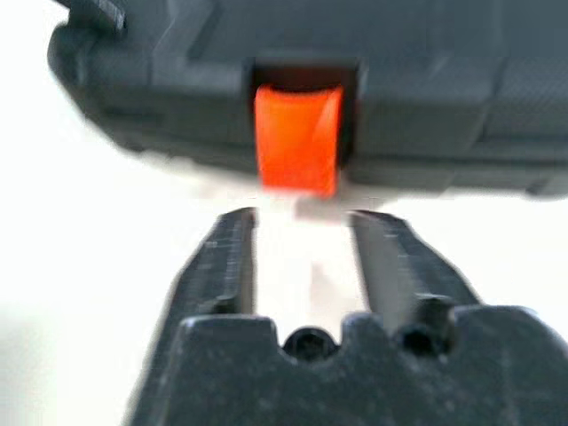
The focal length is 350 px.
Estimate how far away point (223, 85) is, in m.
0.109
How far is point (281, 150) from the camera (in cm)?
11.0
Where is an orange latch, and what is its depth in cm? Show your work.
Position in the image: (296, 124)
Edge pixels: (257, 137), (336, 143)
Span in pixels = √((336 − 257)² + (143 − 137)²) = 79 px
Physical span ≈ 2.5 cm
Distance from the camera = focal length × physical span ÷ span in pixels = 350 × 2.5 ÷ 79 = 11.1 cm
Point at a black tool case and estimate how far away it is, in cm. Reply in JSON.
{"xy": [454, 84], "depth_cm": 9.9}
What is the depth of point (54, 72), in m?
0.131
